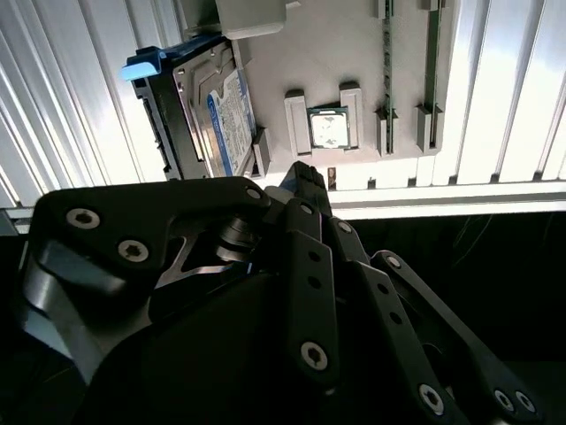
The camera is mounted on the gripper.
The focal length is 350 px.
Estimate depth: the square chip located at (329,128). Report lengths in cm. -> It's about 31.2 cm away.
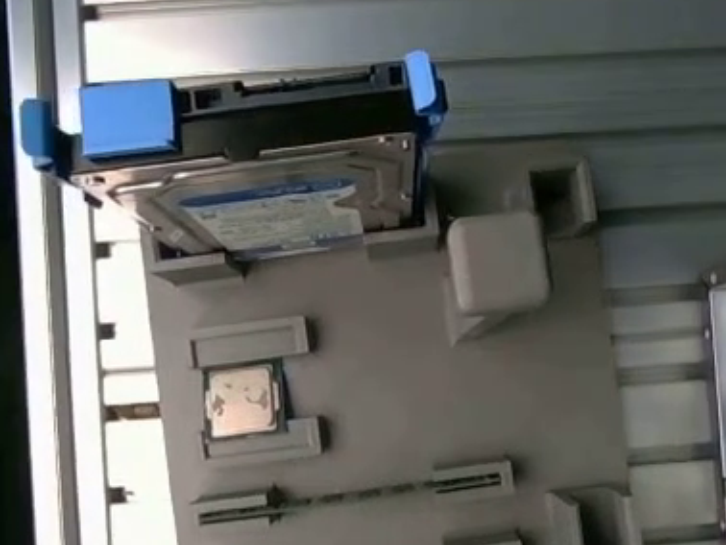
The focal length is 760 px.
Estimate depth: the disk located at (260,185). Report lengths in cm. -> It's about 25.0 cm away.
